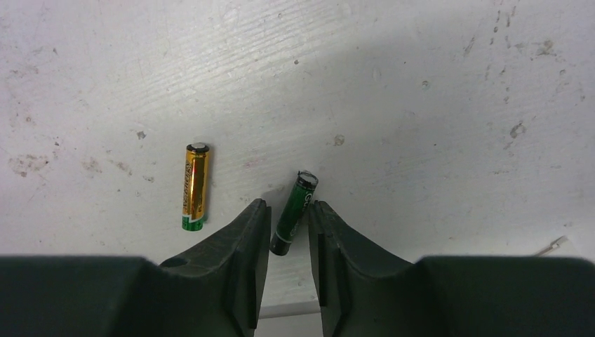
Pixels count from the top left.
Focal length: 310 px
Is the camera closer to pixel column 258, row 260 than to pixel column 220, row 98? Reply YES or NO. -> YES.
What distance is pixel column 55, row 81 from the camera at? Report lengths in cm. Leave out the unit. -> 14.1
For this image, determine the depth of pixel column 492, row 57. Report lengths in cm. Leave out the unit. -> 12.4
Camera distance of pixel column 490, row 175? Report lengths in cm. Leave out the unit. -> 13.9
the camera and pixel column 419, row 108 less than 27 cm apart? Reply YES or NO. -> YES.
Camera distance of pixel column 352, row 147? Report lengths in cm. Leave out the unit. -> 14.0
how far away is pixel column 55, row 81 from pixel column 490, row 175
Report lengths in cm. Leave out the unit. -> 20.7
